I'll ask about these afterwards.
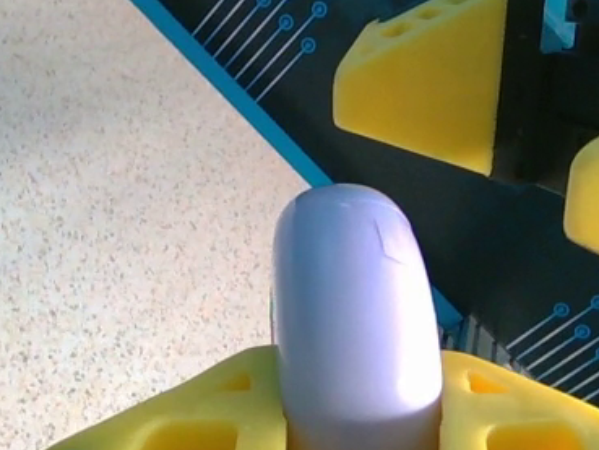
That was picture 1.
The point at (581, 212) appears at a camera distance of 9.3 cm.
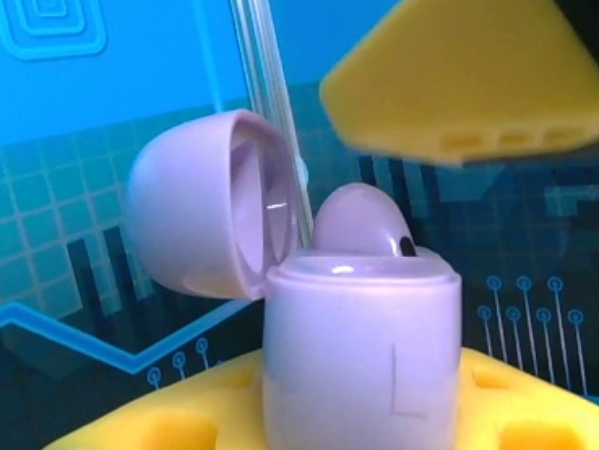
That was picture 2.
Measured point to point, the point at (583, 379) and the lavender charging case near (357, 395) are 75.6 cm apart.
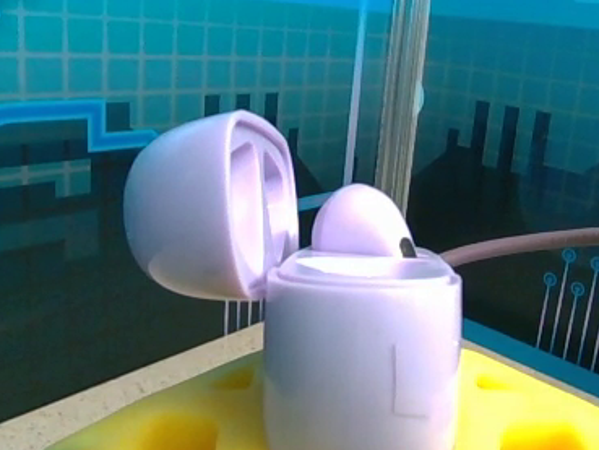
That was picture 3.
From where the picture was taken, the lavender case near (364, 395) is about 6.6 cm away.
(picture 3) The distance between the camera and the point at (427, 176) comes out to 89.3 cm.
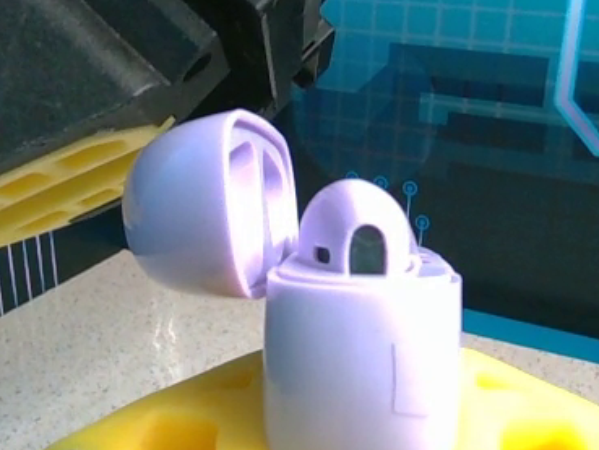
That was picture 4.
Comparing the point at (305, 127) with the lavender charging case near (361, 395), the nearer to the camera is the lavender charging case near (361, 395).
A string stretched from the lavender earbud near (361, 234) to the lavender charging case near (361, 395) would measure 1.5 cm.
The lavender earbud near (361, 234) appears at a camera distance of 6.1 cm.
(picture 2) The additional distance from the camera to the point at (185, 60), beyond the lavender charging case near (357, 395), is 70.3 cm.
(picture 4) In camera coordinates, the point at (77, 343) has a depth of 66.1 cm.
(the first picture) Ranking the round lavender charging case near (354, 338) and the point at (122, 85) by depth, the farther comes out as the point at (122, 85).
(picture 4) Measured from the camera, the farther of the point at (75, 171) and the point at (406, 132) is the point at (406, 132).
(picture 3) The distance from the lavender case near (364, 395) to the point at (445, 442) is 1.2 cm.
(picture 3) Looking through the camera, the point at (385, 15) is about 83.6 cm away.
